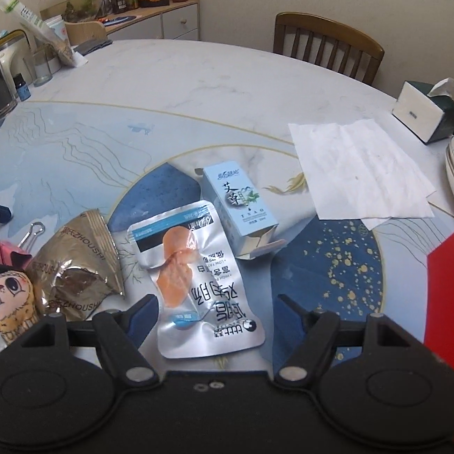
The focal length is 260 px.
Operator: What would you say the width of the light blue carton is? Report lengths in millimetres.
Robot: 35 mm
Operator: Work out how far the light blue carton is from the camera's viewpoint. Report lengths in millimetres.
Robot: 179 mm
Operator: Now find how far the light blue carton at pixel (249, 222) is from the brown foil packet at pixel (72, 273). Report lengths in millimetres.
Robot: 124 mm
